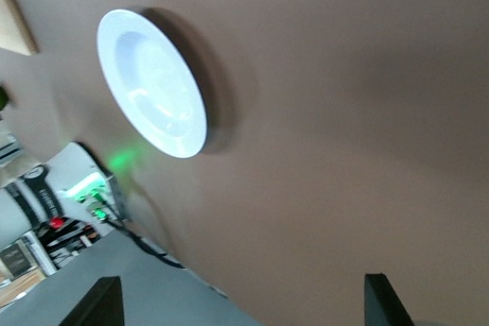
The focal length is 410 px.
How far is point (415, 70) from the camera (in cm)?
33.1
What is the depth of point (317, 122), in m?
0.43
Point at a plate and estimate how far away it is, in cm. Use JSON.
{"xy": [147, 75], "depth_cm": 59.7}
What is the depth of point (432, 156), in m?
0.36
